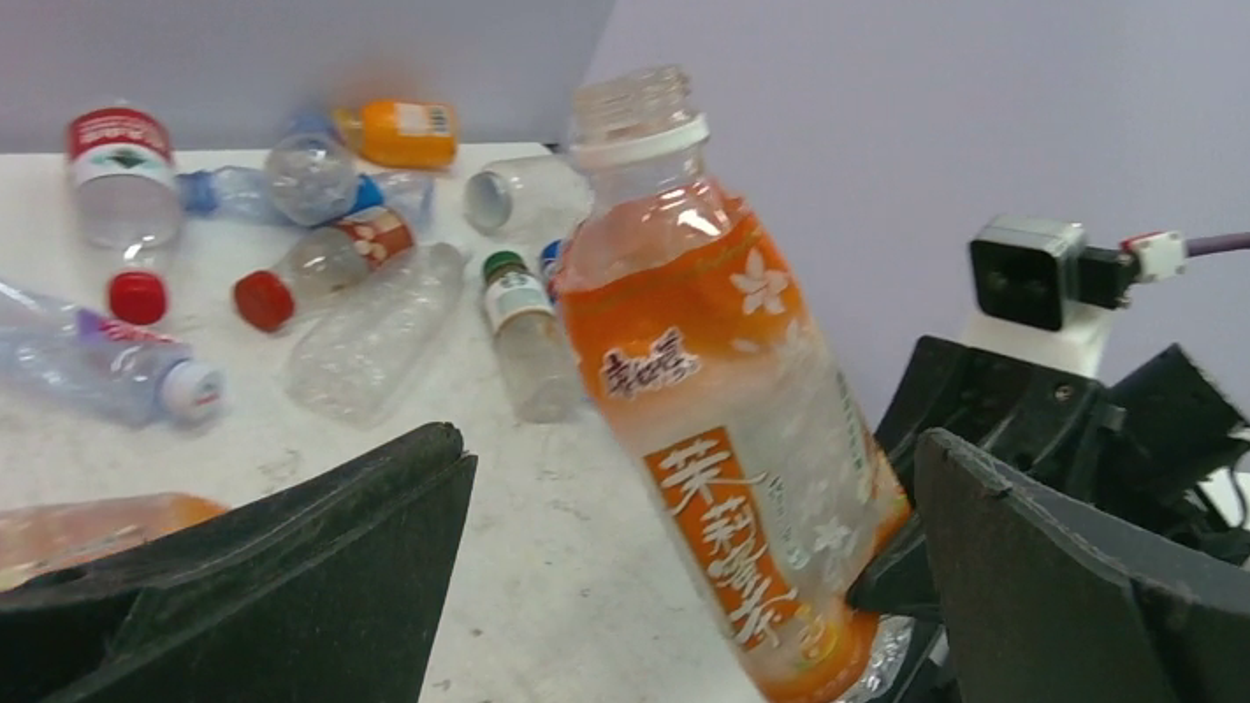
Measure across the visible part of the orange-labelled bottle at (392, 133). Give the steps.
Actual size ≈ 11.2 cm
Endpoints: (337, 130), (456, 137)
Apparent size = sqrt((456 - 337)^2 + (137 - 130)^2) = 119 px
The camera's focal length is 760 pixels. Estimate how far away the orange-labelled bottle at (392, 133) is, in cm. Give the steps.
Depth = focal length * actual size / apparent size = 760 * 11.2 / 119 = 71.5 cm
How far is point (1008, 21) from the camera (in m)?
0.696
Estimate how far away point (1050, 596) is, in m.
0.087
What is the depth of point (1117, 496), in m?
0.335
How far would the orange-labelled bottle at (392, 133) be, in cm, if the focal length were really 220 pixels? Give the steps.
Depth = focal length * actual size / apparent size = 220 * 11.2 / 119 = 20.7 cm
